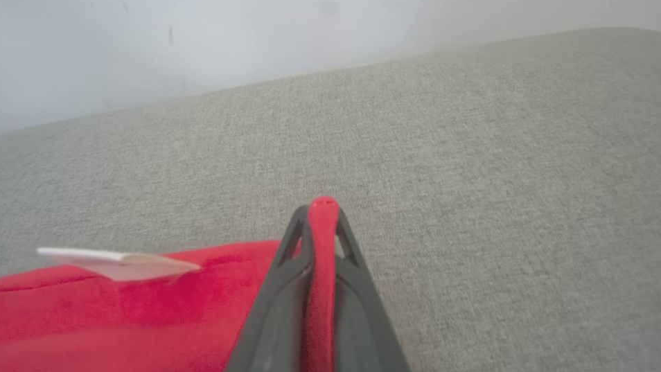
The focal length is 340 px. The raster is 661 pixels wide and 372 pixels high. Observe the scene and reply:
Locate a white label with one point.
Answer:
[114,262]

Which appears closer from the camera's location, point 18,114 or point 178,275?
point 178,275

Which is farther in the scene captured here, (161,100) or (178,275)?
(161,100)

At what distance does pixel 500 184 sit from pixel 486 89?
8.8 centimetres

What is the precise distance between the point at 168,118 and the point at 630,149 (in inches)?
11.28

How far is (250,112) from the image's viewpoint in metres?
0.243

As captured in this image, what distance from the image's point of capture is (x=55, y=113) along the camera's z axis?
1.419 ft

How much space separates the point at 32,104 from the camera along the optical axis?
0.420m

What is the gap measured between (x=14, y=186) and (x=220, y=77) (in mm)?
254

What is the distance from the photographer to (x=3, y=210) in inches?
7.88

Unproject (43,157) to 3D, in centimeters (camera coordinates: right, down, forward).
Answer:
(-20.7, -2.1, 24.2)

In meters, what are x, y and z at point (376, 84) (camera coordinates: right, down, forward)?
(0.033, -0.072, 0.245)

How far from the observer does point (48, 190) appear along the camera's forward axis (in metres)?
0.207

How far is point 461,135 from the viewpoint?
0.624 feet

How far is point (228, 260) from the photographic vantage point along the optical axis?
0.142 metres

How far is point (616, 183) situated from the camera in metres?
0.155

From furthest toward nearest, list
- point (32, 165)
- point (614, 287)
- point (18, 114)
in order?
point (18, 114)
point (32, 165)
point (614, 287)

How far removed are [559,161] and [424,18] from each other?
11.19 inches
